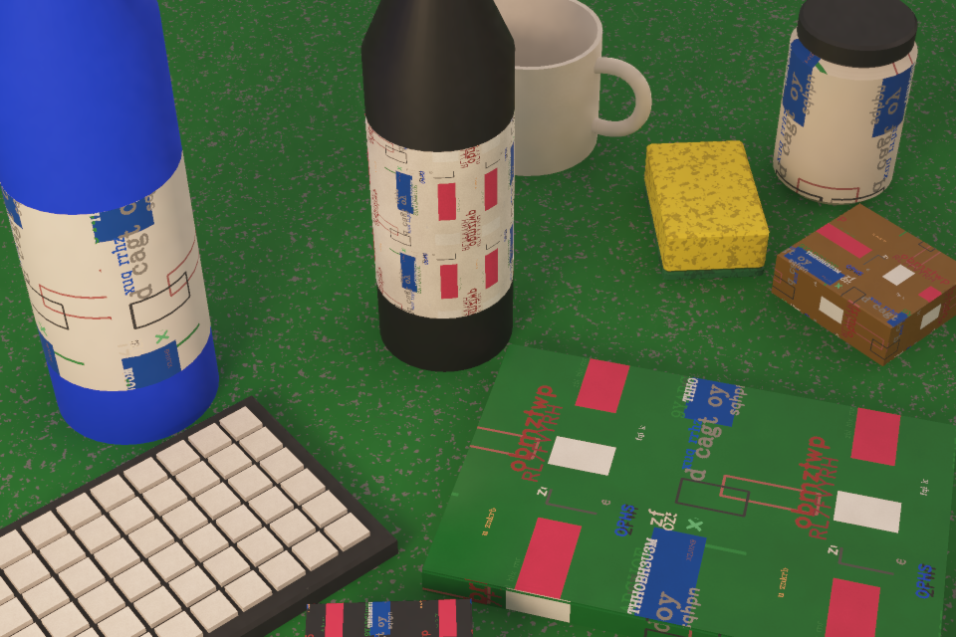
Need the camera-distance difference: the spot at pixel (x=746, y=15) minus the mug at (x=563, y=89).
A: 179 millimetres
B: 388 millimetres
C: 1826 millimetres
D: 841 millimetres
A
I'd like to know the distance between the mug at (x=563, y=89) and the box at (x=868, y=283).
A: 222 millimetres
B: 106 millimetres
A
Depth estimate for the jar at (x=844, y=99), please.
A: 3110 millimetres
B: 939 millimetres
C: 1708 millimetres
B
